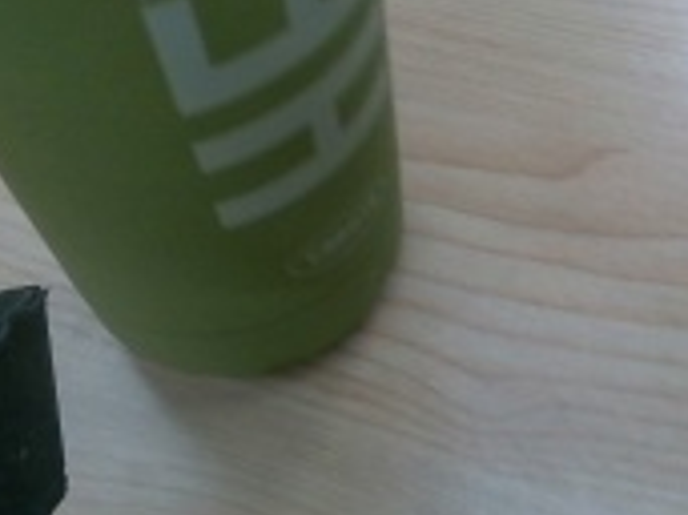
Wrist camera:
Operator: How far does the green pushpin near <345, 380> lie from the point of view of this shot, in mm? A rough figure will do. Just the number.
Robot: Not in view.
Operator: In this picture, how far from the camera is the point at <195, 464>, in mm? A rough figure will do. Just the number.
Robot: 172
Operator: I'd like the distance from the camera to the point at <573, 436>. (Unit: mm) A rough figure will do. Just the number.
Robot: 165
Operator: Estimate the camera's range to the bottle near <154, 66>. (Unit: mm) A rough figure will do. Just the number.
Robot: 109
